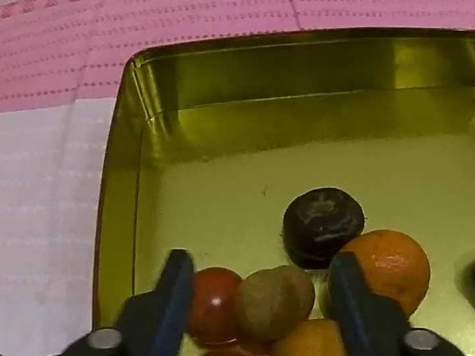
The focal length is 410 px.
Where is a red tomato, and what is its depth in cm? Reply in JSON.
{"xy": [215, 303], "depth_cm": 14.3}
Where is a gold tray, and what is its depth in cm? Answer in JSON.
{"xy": [324, 77], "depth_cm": 23.0}
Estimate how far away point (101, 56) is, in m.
0.274
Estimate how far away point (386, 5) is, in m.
0.307
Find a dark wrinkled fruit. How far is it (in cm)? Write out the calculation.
Pixel: (321, 226)
Endpoints: (288, 256), (348, 193)
Apparent span = √((348 − 288)² + (256 − 193)²) = 87 px
Real span ≈ 3.8 cm
Depth = focal length × real span ÷ apparent span = 410 × 3.8 ÷ 87 = 17.9 cm
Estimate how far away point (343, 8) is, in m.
0.303
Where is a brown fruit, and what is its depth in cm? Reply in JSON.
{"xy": [276, 300], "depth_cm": 12.9}
